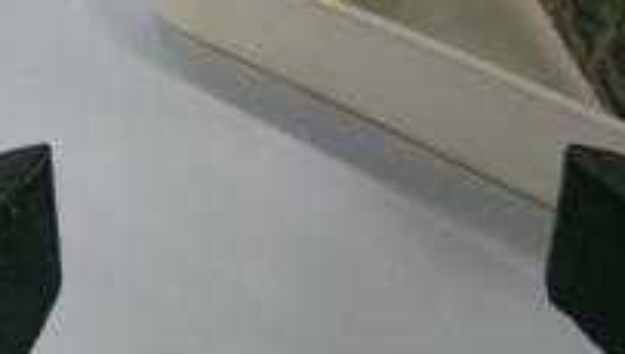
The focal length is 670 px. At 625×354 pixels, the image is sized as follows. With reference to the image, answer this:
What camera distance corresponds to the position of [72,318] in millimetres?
175

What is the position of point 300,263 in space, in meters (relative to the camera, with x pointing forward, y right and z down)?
(0.196, -0.004, 0.025)

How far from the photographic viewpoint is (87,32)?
24.3cm

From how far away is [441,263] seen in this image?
203 millimetres

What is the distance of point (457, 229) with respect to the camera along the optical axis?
212 millimetres

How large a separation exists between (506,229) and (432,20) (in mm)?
98

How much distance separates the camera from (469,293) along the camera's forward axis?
198 mm

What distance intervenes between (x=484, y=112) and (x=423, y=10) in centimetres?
9.1

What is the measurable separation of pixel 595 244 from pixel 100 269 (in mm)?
135

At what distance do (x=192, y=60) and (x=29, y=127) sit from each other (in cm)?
6.3

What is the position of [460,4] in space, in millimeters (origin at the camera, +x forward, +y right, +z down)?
(280, 60, -72)

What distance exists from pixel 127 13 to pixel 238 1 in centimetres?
6.4

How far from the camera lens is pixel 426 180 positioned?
22.2cm

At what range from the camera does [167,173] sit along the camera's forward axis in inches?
8.19

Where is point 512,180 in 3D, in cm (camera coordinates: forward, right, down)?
(21.4, 6.1, 0.1)

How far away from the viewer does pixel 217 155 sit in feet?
0.707

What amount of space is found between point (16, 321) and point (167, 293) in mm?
105

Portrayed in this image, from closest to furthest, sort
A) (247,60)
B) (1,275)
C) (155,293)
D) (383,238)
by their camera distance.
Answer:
(1,275) < (155,293) < (383,238) < (247,60)

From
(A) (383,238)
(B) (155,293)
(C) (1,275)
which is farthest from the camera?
(A) (383,238)

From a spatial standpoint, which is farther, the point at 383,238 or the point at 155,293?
the point at 383,238

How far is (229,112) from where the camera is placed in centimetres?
22.8

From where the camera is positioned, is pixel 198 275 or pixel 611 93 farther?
pixel 611 93
